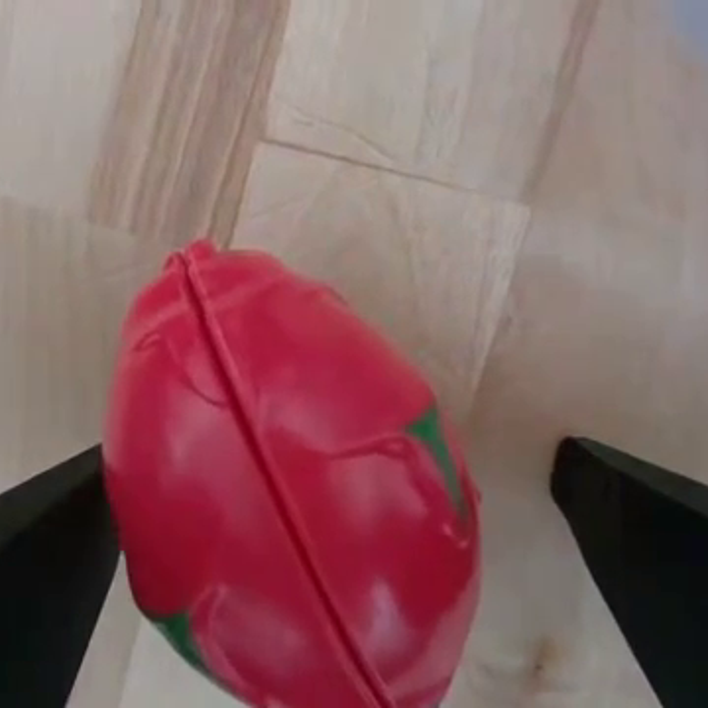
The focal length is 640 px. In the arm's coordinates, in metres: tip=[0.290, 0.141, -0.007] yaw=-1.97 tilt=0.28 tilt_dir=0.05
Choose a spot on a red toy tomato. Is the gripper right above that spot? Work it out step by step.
Red toy tomato: pixel (288, 531)
Spot straight below the gripper: (346, 465)
Gap right in the image ≈ -0.004 m
Gap up in the image ≈ 0.005 m (measured in the arm's xy plane; from this camera angle, the point appears below the landing spot)
Image right, in the arm's axes = (cos(yaw), sin(yaw)) = (cos(-1.97), sin(-1.97)) = (-0.389, -0.921)
Image up, in the arm's axes = (-sin(yaw), cos(yaw)) = (0.921, -0.389)
Move = gap right · image right + gap up · image up = -0.004 · (-0.389, -0.921) + 0.005 · (0.921, -0.389) = (0.006, 0.002) m
Goal = tip + move = (0.290, 0.141) + (0.006, 0.002) = (0.296, 0.143) m
Distance to move = √(0.006² + 0.002²) = 0.006 m
Lined up (within 0.02 m)? 0.006 < 0.02, so yes
